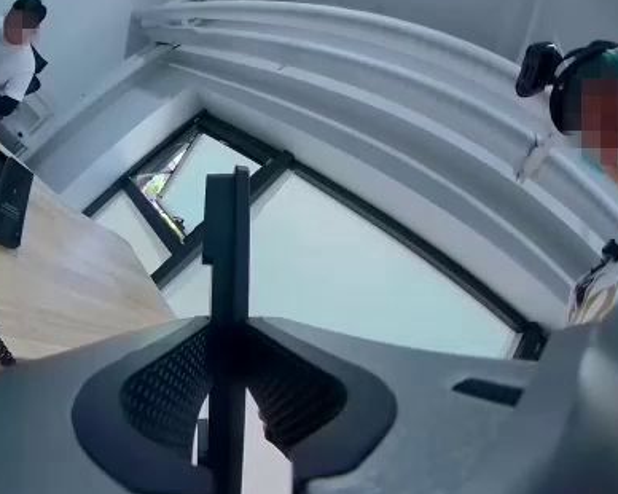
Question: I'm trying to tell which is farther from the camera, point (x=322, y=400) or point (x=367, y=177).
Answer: Point (x=367, y=177)

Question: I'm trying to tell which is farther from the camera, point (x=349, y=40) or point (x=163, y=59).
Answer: Point (x=163, y=59)

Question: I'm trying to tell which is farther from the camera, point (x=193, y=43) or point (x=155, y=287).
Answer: Point (x=193, y=43)

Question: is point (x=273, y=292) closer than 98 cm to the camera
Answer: No

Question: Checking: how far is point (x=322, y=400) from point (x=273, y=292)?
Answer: 119.0 cm

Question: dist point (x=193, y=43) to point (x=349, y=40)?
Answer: 119.2 cm

